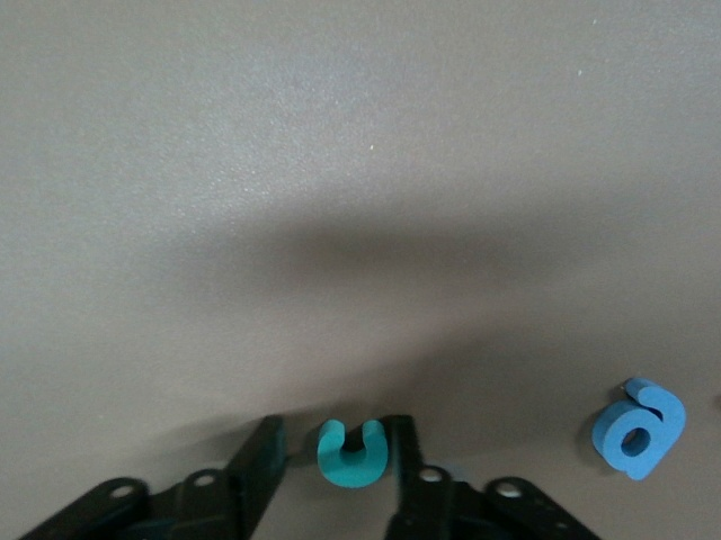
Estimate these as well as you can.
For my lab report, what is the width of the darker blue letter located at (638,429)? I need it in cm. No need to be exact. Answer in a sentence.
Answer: The estimated width of the darker blue letter located at (638,429) is 3 cm.
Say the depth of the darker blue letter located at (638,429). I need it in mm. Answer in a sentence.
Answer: The depth of the darker blue letter located at (638,429) is 156 mm.
